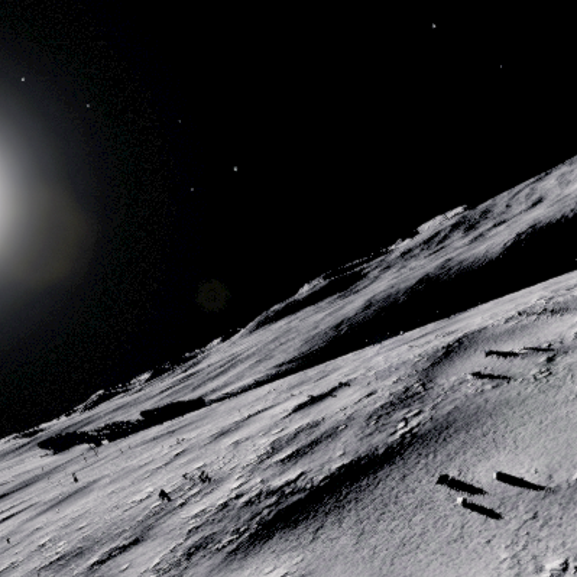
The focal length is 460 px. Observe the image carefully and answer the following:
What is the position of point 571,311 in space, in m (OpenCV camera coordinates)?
(1.75, 0.16, 2.85)

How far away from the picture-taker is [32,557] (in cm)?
296

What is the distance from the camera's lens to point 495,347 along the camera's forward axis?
2835 millimetres

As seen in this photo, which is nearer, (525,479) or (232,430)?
(525,479)

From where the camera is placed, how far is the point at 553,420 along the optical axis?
5.16ft

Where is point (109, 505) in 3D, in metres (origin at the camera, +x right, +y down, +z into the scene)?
(-1.37, 1.69, 3.43)

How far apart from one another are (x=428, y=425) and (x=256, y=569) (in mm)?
988

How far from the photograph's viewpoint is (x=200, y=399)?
13.0 meters

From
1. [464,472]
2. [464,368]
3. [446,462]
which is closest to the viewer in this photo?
[464,472]

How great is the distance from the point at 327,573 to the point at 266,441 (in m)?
1.90

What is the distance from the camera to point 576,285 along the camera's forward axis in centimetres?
410

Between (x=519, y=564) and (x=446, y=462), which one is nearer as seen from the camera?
(x=519, y=564)

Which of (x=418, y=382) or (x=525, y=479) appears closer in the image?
(x=525, y=479)

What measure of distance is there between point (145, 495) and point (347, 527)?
224 cm

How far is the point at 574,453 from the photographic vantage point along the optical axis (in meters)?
1.31

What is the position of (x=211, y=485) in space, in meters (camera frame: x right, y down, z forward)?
(-0.46, 1.21, 2.72)

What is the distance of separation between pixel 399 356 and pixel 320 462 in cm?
213

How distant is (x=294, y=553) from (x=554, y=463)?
2.81 feet

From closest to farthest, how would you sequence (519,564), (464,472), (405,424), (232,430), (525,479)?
(519,564) → (525,479) → (464,472) → (405,424) → (232,430)

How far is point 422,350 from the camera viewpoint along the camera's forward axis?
3.80m

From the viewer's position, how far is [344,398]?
335 centimetres

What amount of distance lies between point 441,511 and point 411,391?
1.44m

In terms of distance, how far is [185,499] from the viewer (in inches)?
105
